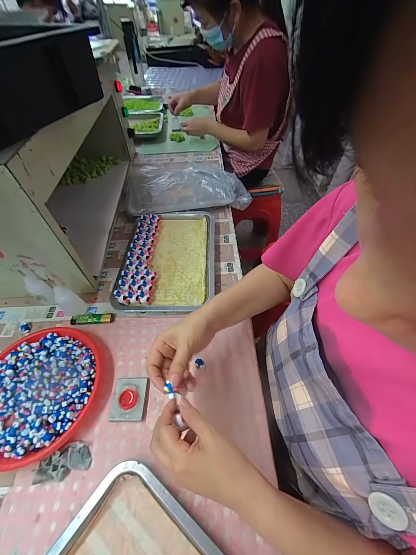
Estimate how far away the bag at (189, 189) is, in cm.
72.5
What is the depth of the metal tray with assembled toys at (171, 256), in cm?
55.3
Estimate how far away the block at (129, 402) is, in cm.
37.1
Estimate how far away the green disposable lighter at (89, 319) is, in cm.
46.2
